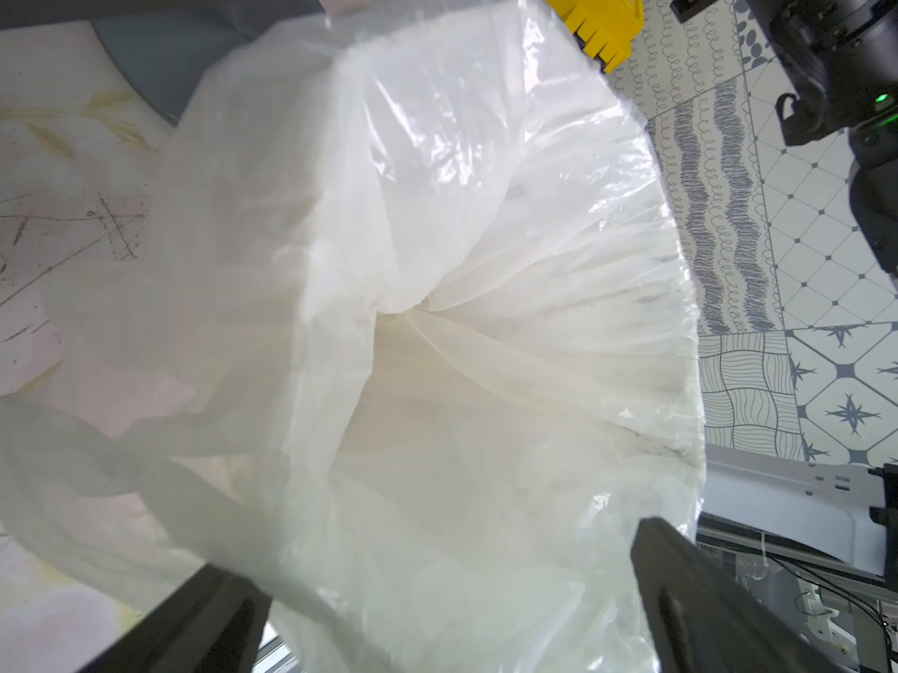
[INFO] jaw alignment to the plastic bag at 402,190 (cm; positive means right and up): [-1.5, +7.3]
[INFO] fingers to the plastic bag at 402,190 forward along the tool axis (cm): 4.4
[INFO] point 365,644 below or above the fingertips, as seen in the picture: below
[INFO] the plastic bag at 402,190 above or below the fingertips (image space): above
